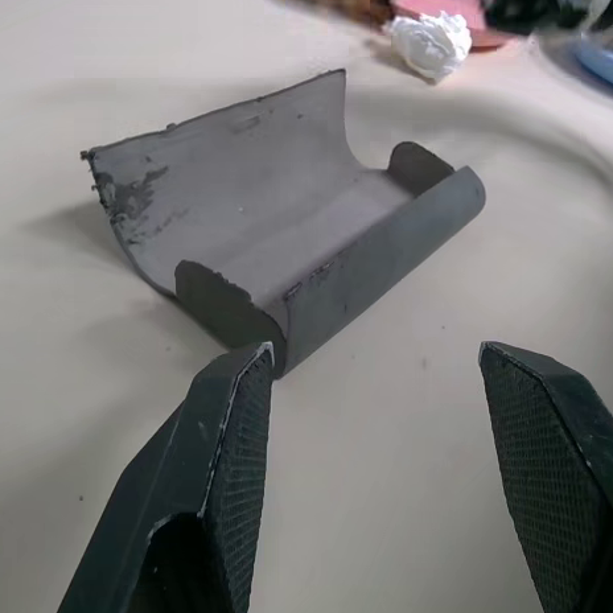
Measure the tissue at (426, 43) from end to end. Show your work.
Physical span: about 5.4 cm
Edge pixels: (405, 59), (463, 17)
Span in pixels = sqrt((463 - 405)^2 + (59 - 17)^2) = 72 px
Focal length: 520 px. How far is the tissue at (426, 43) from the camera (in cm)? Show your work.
Distance from the camera = focal length * physical span / span in pixels = 520 * 5.4 / 72 = 39.0 cm
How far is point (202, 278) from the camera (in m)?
0.179
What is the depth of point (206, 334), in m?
0.199
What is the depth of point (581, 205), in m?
0.309
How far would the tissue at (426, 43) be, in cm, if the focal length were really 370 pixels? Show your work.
Distance from the camera = focal length * physical span / span in pixels = 370 * 5.4 / 72 = 27.8 cm
